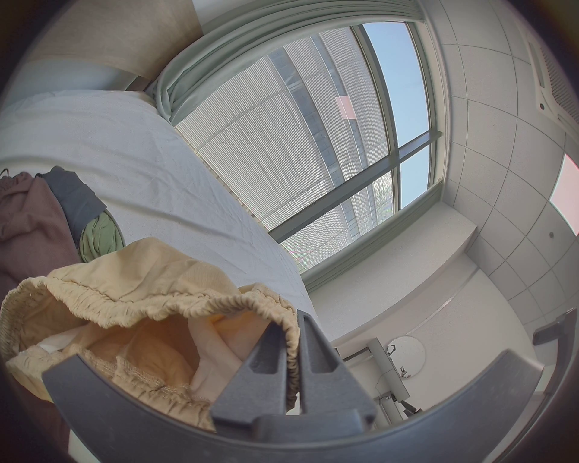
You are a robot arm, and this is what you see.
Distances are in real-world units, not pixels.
The distance of the spot at pixel (405, 234) from the spot at pixel (309, 169) is about 1.87 metres.
The distance between the camera and the spot at pixel (405, 234) comes out to 2.08 metres.
The distance from the camera to the spot at pixel (349, 204) is 1.65 metres.
